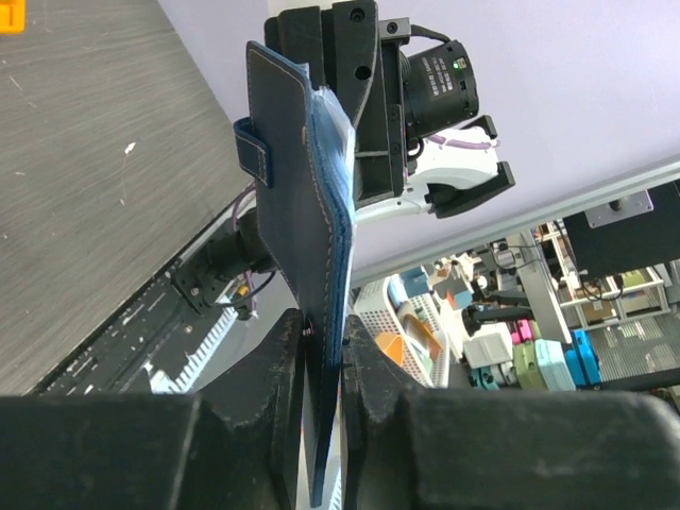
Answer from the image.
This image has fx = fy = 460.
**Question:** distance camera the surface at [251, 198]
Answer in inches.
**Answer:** 33.1 inches.

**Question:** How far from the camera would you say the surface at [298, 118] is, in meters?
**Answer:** 0.119 meters.

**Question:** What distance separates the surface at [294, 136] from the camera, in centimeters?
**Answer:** 12.2 centimeters.

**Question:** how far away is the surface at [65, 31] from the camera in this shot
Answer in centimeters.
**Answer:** 58.5 centimeters.

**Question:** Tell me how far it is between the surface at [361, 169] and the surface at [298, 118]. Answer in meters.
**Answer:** 0.129 meters.

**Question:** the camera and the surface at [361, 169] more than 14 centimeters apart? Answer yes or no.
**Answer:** Yes.

